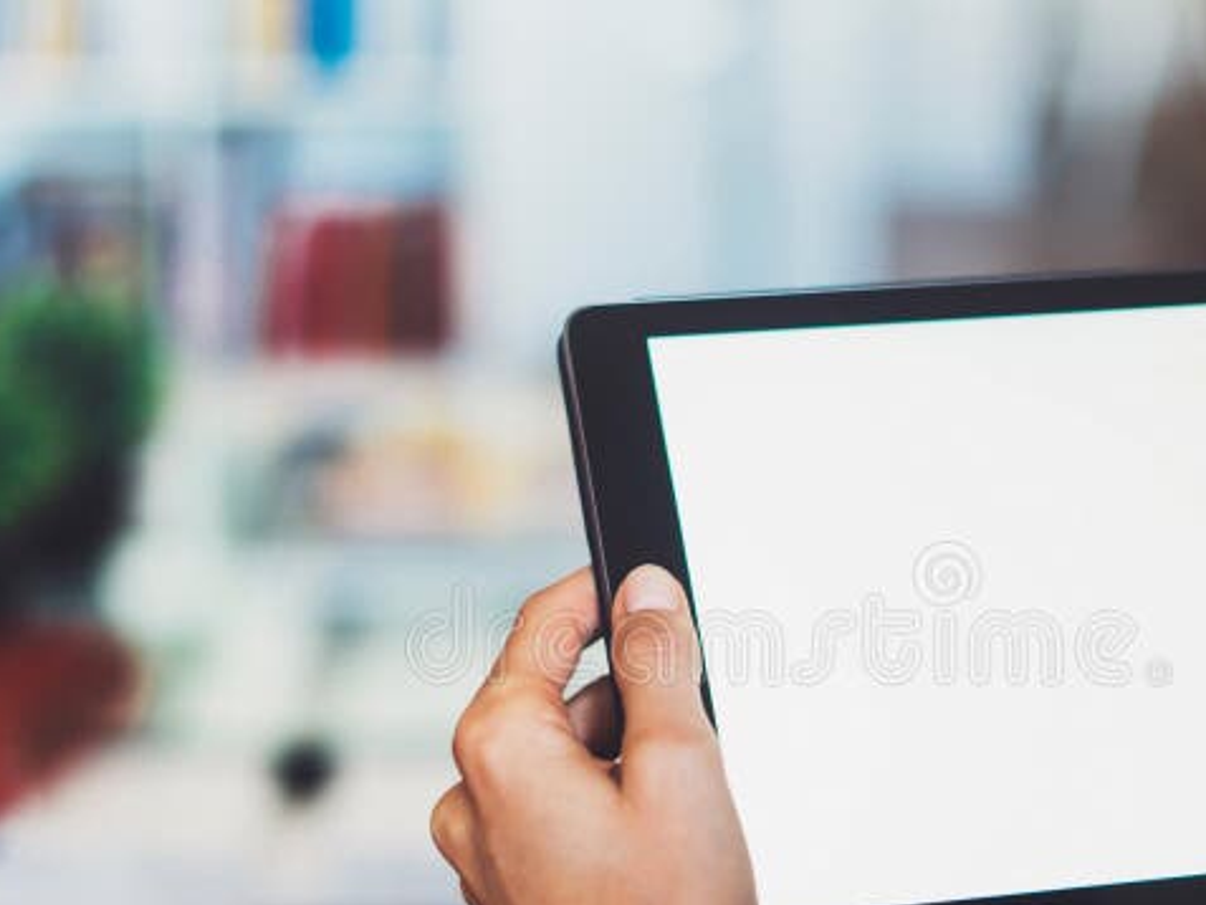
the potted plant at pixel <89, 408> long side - 0.20m
